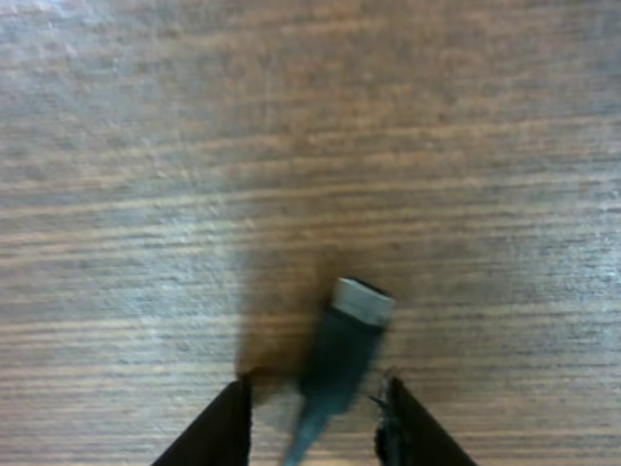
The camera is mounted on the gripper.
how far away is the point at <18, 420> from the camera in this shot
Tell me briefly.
It's roughly 109 mm from the lens.
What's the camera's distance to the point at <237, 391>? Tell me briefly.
85 mm, roughly.
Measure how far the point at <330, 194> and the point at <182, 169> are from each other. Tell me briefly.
Just about 24 mm.
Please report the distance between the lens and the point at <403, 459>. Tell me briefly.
Roughly 71 mm from the viewpoint.
